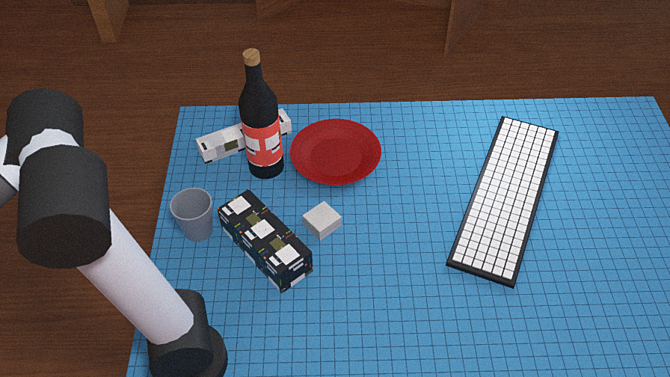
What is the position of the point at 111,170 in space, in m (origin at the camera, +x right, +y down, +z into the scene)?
(-0.787, -0.064, 2.211)

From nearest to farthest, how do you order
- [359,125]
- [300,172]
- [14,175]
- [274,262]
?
[14,175], [274,262], [300,172], [359,125]

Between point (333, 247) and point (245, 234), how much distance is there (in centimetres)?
17.6

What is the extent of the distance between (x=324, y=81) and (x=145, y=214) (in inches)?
34.85

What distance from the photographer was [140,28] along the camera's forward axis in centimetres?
274.5

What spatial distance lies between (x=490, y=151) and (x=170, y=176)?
0.690 metres

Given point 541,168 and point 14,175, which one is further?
point 541,168

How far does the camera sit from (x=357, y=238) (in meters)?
1.234

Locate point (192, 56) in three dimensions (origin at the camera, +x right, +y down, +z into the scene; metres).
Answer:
(-0.593, -0.549, 2.617)

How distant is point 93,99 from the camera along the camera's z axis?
8.037ft

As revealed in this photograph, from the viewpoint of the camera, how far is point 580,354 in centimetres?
107.4

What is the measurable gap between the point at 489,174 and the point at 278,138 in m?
0.445

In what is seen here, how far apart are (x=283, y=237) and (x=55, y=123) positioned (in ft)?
1.546

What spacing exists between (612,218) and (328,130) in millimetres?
619

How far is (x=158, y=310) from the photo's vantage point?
0.865 meters

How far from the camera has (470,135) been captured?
141.5 centimetres

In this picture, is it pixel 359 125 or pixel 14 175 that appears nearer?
pixel 14 175

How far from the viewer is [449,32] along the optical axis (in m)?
2.497

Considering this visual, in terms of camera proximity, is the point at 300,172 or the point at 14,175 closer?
the point at 14,175

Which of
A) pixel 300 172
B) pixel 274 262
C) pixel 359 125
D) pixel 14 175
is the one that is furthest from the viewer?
pixel 359 125

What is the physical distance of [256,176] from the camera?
1335mm

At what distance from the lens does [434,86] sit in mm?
2482

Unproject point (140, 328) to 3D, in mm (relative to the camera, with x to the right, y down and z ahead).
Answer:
(-274, 198, 890)
